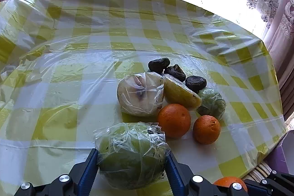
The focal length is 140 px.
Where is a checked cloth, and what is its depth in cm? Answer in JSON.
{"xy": [40, 93], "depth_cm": 18.2}
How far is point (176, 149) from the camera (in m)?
0.161
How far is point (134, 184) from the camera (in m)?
0.097
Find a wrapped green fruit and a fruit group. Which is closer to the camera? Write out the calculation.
Wrapped green fruit: pixel (132, 156), depth ≈ 9.4 cm
Fruit group: pixel (167, 96), depth ≈ 16.6 cm
Depths: 9.4 < 16.6
Answer: wrapped green fruit
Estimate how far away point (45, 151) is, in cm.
12.6
